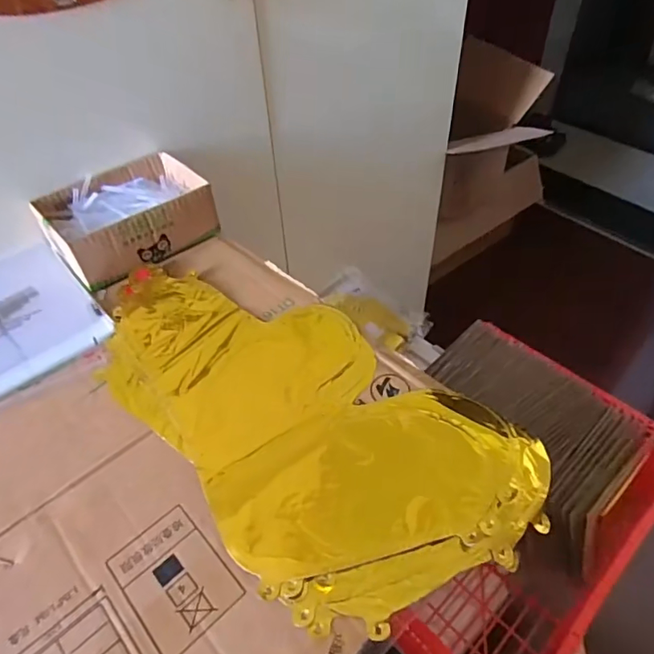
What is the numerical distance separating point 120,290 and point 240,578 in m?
0.36

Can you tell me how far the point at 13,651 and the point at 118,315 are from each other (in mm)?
317

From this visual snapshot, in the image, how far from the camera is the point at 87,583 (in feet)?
1.20

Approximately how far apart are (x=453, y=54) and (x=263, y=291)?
0.75 meters

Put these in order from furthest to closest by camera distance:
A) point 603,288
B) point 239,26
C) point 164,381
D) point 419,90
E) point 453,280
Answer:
1. point 453,280
2. point 603,288
3. point 419,90
4. point 239,26
5. point 164,381

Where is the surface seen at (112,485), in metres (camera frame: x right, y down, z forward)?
(-0.179, 0.132, 0.418)

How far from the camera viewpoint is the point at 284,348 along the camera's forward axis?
0.50 m

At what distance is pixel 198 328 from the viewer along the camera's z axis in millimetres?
531

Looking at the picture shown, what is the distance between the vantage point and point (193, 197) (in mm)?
613

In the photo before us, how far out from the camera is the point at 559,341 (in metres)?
1.91

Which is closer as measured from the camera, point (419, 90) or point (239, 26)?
point (239, 26)

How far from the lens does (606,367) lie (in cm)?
182.1

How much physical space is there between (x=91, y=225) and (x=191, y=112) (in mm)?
233

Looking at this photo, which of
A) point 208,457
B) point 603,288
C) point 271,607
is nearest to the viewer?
point 271,607

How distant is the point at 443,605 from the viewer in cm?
69.3

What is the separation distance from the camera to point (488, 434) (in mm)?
433

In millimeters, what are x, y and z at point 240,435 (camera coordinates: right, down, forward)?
(-75, 94, 435)

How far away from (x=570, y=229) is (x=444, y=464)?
5.367 feet

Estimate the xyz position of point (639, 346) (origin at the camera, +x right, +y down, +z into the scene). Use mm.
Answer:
(1070, 67, 1721)

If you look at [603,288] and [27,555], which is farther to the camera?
[603,288]

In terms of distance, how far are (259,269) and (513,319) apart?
162.6 cm

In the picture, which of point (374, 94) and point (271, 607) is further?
point (374, 94)

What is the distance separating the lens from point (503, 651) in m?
0.65
